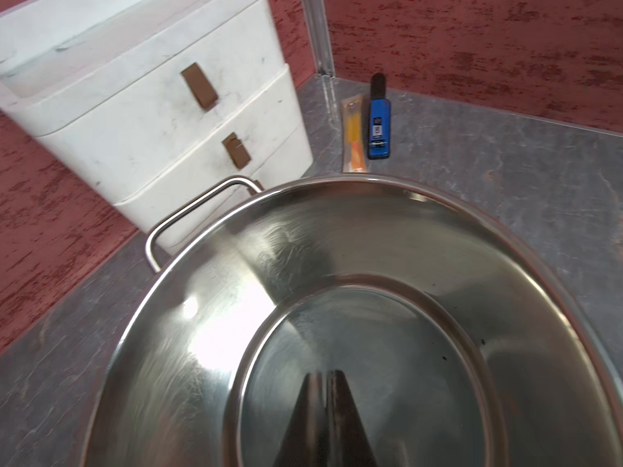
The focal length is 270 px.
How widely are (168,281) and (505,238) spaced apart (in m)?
0.222

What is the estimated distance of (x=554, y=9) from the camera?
0.377 m

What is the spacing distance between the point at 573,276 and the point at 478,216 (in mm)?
227

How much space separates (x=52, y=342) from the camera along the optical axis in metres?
0.407

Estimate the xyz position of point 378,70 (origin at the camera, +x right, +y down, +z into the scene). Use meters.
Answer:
(0.158, -0.357, 0.629)

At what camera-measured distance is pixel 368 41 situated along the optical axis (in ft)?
1.953

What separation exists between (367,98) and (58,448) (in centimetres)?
66.2

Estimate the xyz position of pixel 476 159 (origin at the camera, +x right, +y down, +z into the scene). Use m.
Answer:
(0.251, -0.106, 0.405)

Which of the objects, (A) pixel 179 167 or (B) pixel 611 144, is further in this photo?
(B) pixel 611 144

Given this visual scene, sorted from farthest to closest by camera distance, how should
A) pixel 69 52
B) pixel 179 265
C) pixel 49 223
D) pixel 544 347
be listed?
pixel 49 223 → pixel 69 52 → pixel 179 265 → pixel 544 347

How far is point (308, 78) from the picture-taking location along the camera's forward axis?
0.695 m

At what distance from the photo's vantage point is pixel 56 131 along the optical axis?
0.228 metres

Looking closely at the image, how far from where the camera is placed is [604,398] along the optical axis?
11.2cm

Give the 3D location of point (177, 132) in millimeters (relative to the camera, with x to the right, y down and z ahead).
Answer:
(-138, -99, 293)

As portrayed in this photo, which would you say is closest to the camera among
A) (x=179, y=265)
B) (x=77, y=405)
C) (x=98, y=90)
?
(x=179, y=265)

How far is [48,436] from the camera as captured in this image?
336 mm

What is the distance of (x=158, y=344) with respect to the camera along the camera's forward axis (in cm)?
20.2

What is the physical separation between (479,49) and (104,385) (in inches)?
25.46

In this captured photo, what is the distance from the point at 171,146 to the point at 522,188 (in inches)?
17.27

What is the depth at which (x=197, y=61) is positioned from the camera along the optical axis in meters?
0.281

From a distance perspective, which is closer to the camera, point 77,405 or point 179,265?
point 179,265

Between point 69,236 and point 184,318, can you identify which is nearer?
point 184,318

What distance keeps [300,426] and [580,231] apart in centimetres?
40.3
